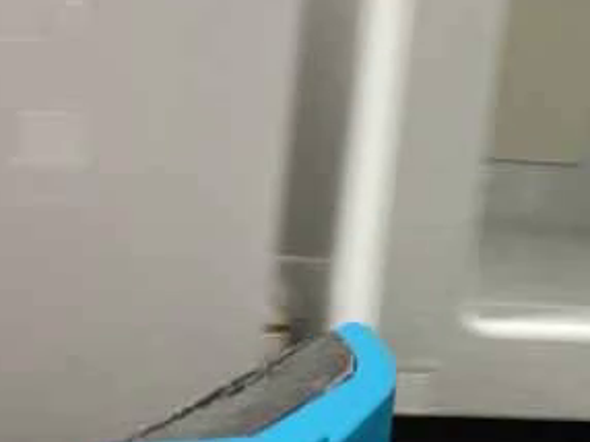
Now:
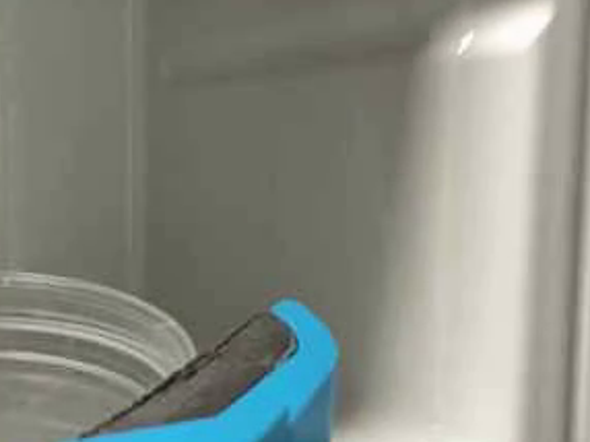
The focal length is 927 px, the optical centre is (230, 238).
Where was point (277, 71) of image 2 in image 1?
out of view
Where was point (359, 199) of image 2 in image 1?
out of view
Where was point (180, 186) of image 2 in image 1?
out of view
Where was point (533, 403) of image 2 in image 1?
out of view
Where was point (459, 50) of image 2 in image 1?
out of view
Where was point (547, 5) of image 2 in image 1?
out of view
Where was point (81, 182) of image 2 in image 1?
out of view
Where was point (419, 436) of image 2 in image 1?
out of view
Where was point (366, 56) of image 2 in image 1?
out of view
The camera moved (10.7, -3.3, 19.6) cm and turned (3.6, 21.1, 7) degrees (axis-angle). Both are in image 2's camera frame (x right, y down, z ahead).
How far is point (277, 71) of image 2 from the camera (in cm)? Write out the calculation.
In image 1: out of view, so can't triangulate
Depth ~ 35.9 cm
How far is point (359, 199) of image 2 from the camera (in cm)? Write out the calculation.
In image 1: out of view, so can't triangulate
Depth ~ 31.8 cm
